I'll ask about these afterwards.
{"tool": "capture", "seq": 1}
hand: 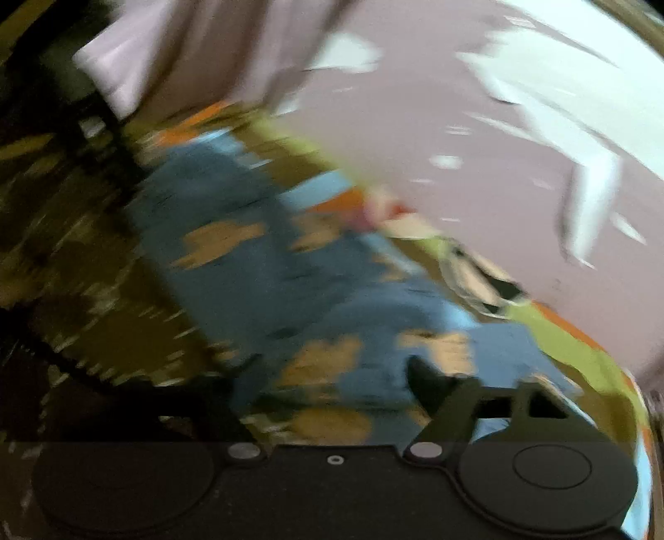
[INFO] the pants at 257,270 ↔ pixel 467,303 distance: 0.24 m.
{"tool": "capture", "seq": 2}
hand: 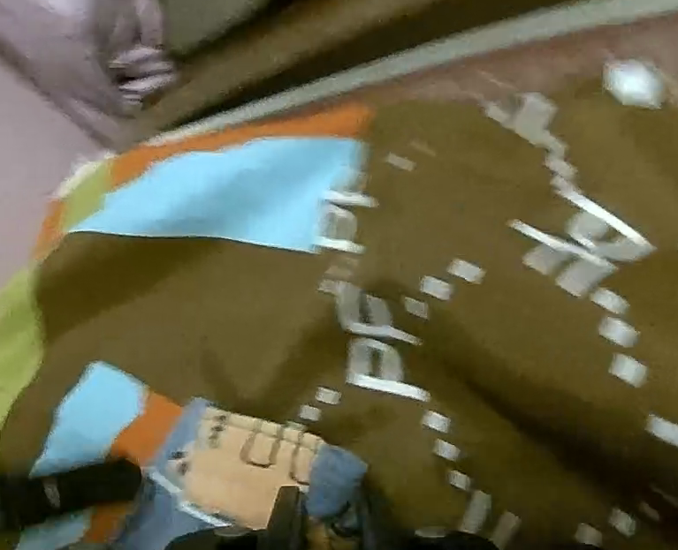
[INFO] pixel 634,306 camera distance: 0.14 m.
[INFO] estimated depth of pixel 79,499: 0.20 m.
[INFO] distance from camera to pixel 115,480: 0.21 m.
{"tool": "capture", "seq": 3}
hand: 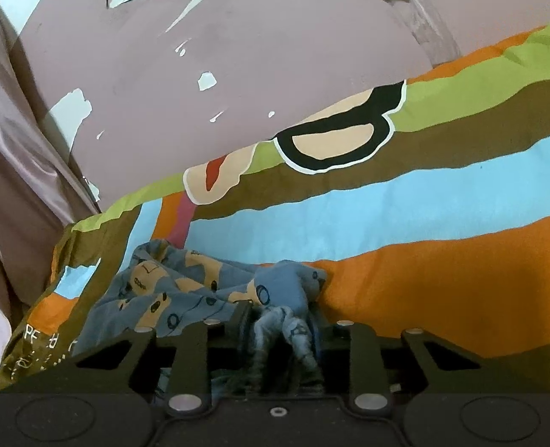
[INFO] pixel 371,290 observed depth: 0.15 m.
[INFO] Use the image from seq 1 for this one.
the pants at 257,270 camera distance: 0.25 m.
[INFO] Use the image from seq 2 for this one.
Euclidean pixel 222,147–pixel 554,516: 0.24 m.
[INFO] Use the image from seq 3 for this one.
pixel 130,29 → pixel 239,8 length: 0.16 m.
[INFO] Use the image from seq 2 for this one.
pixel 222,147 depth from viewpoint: 0.32 m.
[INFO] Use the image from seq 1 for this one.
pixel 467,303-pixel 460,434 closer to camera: Pixel 460,434.
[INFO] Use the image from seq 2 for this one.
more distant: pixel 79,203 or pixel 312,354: Pixel 79,203.
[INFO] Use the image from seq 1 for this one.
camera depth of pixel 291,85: 0.51 m.
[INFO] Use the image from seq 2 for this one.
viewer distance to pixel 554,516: 0.15 m.
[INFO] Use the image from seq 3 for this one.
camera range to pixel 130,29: 0.35 m.
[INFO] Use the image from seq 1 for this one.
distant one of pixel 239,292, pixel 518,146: Pixel 518,146.
